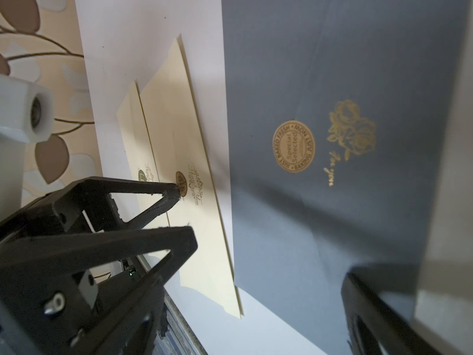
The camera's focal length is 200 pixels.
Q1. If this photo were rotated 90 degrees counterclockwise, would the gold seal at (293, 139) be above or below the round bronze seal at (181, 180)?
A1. above

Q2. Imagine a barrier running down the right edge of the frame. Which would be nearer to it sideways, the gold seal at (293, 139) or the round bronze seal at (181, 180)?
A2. the gold seal

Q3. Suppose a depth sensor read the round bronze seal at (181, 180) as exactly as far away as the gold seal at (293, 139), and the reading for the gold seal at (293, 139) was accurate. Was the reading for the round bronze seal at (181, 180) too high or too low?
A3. too low

